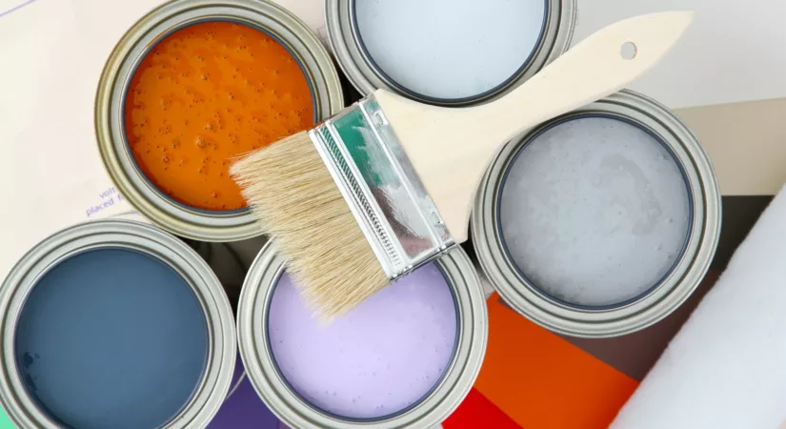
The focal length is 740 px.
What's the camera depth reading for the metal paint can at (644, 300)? 32.3 cm
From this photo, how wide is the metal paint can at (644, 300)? 10.7 cm
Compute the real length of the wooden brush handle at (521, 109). 12.8 cm
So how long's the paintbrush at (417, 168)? 19.2 cm
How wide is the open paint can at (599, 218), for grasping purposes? 11.1 cm
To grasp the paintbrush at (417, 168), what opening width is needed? 6.9 cm
